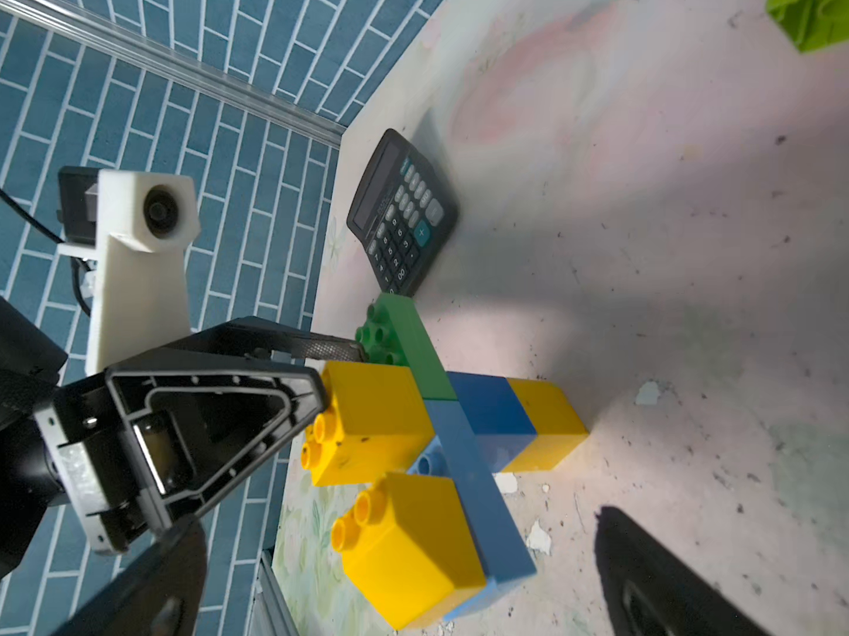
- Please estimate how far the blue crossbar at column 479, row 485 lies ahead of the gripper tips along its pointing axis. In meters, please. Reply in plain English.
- The gripper's remaining advance to be level with the blue crossbar at column 479, row 485 is 0.04 m.
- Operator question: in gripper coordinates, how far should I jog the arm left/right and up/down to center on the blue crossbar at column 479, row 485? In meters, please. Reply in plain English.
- Aligning the claw with the blue crossbar at column 479, row 485 in the end effector's frame takes 0.03 m right and 0.03 m down.
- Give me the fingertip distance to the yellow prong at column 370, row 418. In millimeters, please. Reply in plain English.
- The yellow prong at column 370, row 418 lies roughly 50 mm from the fingertips.
